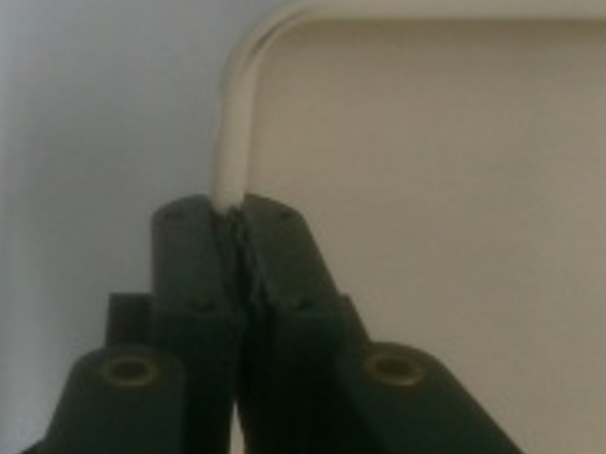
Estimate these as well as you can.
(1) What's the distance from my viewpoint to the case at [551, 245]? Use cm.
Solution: Roughly 13.4cm from the viewpoint.
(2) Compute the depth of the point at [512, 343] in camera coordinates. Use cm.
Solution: It's 13.7cm away.
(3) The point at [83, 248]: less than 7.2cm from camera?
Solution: no
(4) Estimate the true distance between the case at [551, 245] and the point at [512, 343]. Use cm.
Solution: It comes to 1.9cm.
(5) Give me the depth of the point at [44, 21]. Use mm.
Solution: Close to 157mm.
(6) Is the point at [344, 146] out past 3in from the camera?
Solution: yes
